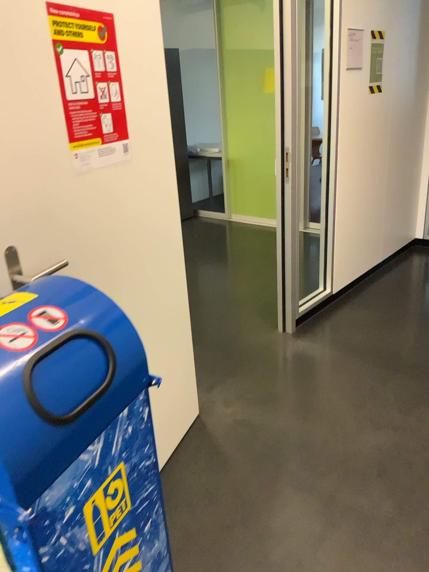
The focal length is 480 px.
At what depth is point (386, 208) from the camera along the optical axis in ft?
12.2

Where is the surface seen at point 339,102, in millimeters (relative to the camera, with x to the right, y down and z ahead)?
(763, -1071, 2891)

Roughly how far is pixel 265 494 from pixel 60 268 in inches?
45.6

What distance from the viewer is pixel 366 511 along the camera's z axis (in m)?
1.70

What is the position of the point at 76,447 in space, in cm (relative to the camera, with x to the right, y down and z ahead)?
(-24, 29, 84)

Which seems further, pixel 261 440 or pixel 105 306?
pixel 261 440

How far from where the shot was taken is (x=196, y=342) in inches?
116

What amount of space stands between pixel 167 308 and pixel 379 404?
1.14 metres

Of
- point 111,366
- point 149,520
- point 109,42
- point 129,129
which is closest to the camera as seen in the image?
point 111,366

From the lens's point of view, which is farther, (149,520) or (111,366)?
(149,520)

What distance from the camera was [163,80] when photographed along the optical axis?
1653mm

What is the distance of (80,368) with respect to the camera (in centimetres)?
87

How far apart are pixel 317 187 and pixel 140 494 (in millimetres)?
2435

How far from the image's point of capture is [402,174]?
3777 mm

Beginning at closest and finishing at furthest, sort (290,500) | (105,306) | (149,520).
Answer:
(105,306) < (149,520) < (290,500)

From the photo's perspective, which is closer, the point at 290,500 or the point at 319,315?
the point at 290,500

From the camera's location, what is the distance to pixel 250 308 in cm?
336

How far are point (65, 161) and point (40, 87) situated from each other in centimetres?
19

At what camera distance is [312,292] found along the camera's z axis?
10.7ft

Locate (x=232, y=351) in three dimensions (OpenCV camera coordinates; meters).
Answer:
(0.11, 0.42, 2.82)

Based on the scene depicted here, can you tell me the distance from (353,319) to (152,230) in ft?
5.94

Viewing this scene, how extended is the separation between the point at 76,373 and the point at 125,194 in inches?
32.8

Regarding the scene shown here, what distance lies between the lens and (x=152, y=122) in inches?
65.5
